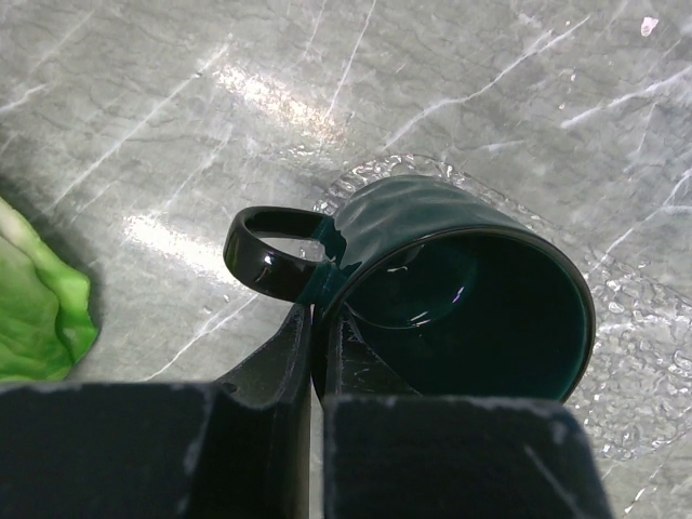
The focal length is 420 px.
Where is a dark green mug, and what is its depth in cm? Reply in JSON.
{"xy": [471, 307], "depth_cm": 19.2}
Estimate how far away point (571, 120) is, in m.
0.236
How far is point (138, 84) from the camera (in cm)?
21.3
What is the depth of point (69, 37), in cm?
20.5
